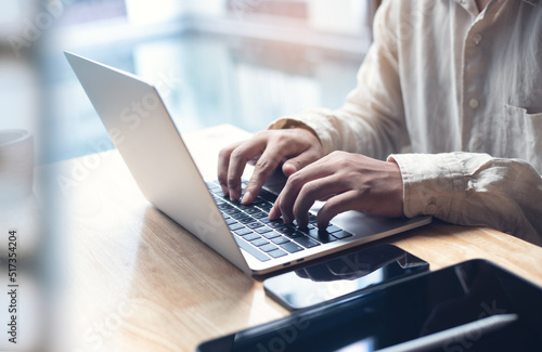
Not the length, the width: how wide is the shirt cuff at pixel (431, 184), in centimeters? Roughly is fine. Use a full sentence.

A gripper closing on the shirt cuff at pixel (431, 184) needs an opening of about 9 cm.

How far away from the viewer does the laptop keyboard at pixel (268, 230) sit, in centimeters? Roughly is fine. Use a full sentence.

The depth of the laptop keyboard at pixel (268, 230) is 100 cm.

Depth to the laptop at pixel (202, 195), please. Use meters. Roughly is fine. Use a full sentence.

In camera coordinates, the laptop at pixel (202, 195) has a depth of 0.91 m.

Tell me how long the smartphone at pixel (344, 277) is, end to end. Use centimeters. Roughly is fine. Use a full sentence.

Measured end to end, the smartphone at pixel (344, 277) is approximately 15 cm.

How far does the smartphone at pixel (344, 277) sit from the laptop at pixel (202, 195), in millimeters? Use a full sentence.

The distance of the laptop at pixel (202, 195) from the smartphone at pixel (344, 277) is about 158 mm.

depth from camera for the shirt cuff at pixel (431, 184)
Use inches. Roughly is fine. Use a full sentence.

From the lens, the shirt cuff at pixel (431, 184) is about 40 in away.

